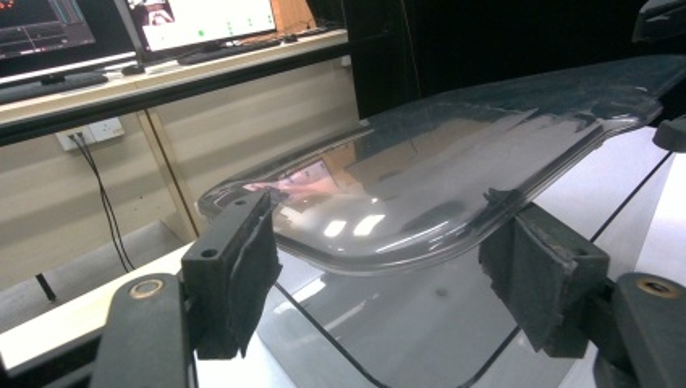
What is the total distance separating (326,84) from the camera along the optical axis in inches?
63.53

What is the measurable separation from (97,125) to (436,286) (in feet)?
3.955

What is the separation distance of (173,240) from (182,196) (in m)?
0.345

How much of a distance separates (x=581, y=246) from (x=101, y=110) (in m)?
0.991

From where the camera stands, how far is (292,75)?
149.1 cm

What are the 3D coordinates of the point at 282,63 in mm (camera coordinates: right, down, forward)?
(-183, -398, 1070)

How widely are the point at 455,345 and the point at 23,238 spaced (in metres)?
1.347

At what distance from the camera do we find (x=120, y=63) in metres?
1.376

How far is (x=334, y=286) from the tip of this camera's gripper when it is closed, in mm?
164

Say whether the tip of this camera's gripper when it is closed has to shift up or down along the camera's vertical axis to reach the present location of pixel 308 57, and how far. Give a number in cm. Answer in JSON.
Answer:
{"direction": "up", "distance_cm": 44.4}

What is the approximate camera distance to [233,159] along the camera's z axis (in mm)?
1458

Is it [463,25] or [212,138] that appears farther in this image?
[212,138]

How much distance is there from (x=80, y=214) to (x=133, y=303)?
52.83 inches

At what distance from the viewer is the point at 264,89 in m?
1.438

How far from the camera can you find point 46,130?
0.765 m

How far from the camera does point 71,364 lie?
0.057 metres

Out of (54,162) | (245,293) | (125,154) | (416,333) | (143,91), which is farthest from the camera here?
(125,154)

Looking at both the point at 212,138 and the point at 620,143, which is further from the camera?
the point at 212,138

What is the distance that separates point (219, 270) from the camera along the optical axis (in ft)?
0.234

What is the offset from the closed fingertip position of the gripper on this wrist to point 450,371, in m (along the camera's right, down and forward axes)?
(0.049, 0.091, 0.080)

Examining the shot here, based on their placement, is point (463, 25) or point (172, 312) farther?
point (463, 25)

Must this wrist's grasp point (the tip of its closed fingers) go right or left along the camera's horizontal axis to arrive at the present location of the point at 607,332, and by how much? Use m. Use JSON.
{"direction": "right", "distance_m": 0.039}

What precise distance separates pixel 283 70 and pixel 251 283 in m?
1.074

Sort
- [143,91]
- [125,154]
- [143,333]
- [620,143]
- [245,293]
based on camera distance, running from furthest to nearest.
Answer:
[125,154] > [143,91] > [620,143] > [245,293] > [143,333]

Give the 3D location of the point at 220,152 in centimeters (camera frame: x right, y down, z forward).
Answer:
(-48.8, -16.5, 141.1)

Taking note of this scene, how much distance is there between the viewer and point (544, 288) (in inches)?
2.99

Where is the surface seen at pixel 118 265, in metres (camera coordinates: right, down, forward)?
(-0.972, 0.316, 1.516)
